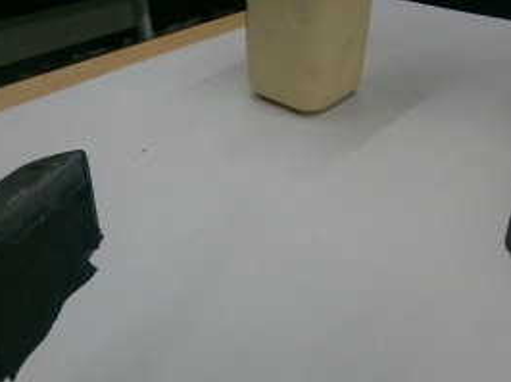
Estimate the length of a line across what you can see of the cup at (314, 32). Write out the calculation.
Real span ≈ 9.8 cm
Endpoints: (246, 32), (367, 32)
Span in pixels = 367 - 246 = 121 px
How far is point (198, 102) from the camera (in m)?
0.371
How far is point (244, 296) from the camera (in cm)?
20.8
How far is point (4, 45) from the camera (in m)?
1.466
